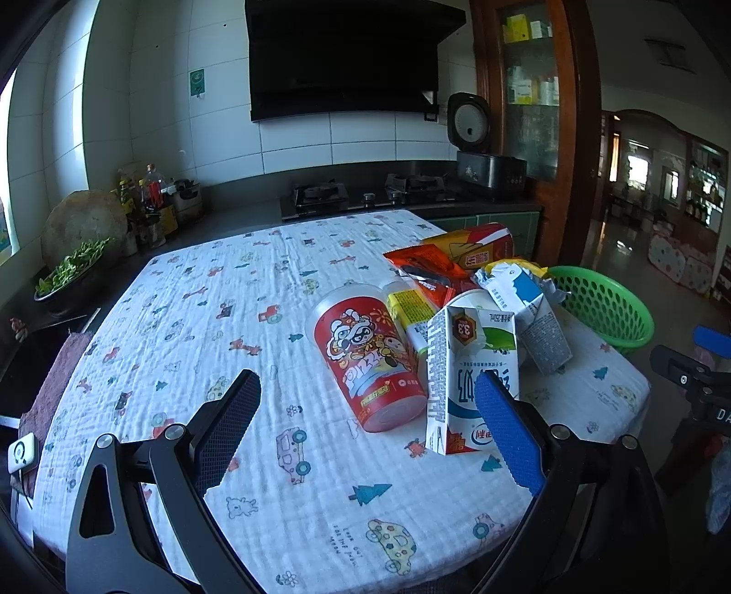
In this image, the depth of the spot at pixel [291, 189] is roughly 1221 millimeters.
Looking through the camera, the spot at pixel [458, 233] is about 404 millimeters away.
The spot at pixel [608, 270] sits 2130 millimeters from the camera.
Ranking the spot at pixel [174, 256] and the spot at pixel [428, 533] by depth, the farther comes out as the spot at pixel [174, 256].
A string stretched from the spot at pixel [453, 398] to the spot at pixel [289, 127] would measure 1302 millimeters.
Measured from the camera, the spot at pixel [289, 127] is 1087 millimeters away.
